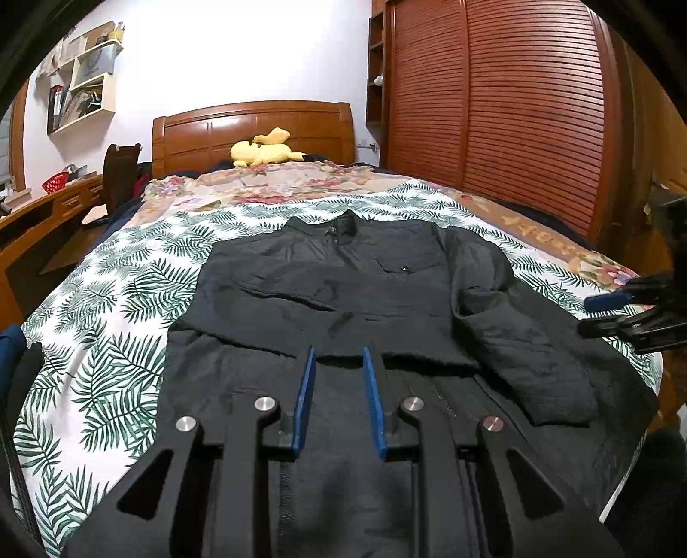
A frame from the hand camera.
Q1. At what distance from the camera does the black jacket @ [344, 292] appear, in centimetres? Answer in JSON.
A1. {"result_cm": 34.3}

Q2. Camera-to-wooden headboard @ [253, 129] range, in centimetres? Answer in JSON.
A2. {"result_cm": 146.5}

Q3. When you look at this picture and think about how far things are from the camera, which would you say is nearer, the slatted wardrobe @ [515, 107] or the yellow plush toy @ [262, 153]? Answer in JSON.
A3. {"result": "slatted wardrobe"}

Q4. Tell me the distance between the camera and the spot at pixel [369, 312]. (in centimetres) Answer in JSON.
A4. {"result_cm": 31.7}

